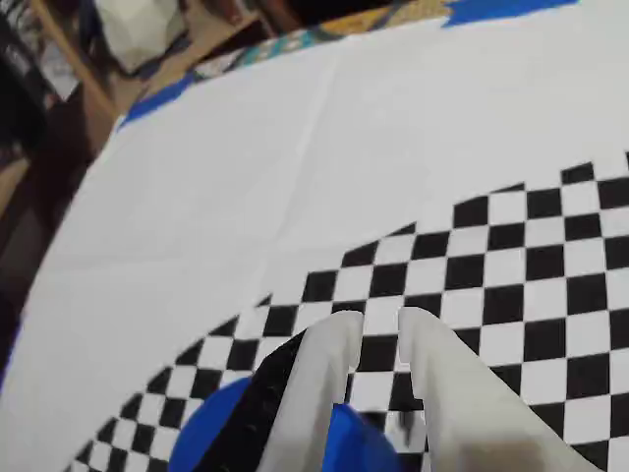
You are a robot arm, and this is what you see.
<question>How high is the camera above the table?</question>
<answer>21.5 centimeters</answer>
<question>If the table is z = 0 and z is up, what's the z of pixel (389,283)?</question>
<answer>0.0 centimeters</answer>
